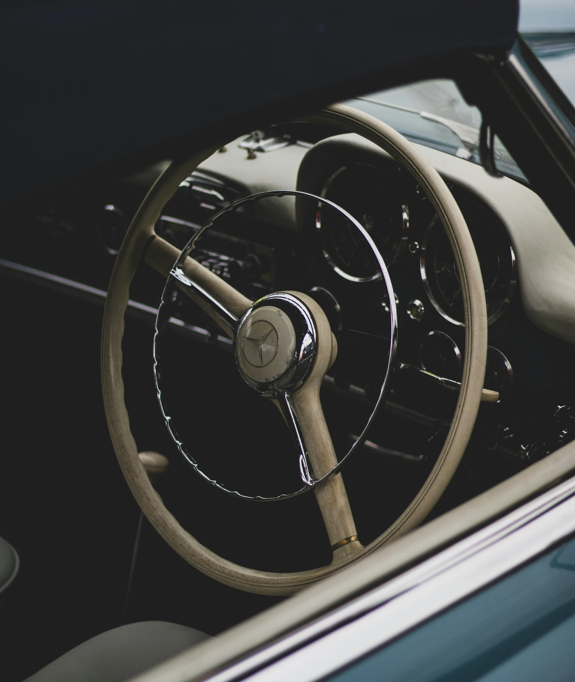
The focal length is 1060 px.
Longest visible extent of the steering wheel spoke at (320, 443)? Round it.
0.22 m
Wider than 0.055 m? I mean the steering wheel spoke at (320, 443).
Nope
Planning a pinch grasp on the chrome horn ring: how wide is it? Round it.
0.25 m
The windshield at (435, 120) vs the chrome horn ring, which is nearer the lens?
The chrome horn ring
